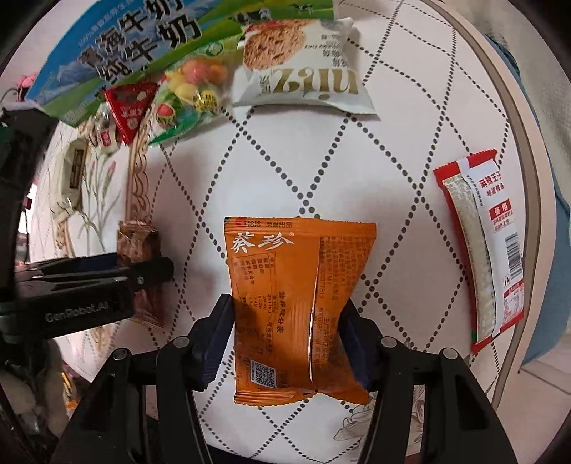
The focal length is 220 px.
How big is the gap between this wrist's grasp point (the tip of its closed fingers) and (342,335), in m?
0.04

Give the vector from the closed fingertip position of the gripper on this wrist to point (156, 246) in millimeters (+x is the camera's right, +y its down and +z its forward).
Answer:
(-88, -34, 3)

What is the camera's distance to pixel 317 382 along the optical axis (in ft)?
0.30

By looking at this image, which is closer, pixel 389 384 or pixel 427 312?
pixel 389 384

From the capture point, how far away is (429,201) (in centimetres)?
9.3

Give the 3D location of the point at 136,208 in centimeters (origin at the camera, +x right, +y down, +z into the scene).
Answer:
(-11.2, -2.6, 13.9)

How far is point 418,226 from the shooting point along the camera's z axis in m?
0.10

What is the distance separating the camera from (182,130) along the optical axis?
0.12m

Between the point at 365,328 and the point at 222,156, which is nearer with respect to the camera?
the point at 365,328

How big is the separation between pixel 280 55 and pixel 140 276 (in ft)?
0.49

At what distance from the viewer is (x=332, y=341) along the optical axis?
0.09 meters

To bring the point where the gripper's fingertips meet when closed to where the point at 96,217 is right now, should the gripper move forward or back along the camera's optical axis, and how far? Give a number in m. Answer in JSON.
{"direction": "forward", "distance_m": 0.023}

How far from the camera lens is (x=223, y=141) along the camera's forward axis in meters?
0.12

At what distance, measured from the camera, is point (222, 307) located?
3.76 inches

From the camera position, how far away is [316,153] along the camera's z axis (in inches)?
4.06

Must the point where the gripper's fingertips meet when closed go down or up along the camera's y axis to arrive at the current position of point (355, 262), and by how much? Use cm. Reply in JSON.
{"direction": "up", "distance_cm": 2.8}

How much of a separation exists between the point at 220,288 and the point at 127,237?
84 mm

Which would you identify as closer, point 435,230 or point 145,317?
point 435,230

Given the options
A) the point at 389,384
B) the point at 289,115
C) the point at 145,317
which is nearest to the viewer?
the point at 389,384

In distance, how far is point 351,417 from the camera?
0.327 ft

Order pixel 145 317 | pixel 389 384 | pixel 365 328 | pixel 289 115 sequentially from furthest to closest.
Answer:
pixel 145 317 → pixel 289 115 → pixel 365 328 → pixel 389 384

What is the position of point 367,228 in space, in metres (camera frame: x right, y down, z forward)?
(0.033, -0.005, 0.083)

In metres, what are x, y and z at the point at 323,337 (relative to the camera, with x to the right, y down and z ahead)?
(0.018, 0.042, 0.091)

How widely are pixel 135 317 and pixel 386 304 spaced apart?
17.0 cm

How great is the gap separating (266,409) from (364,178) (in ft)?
0.49

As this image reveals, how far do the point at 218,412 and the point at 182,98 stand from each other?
0.22 m

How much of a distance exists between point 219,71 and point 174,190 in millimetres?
87
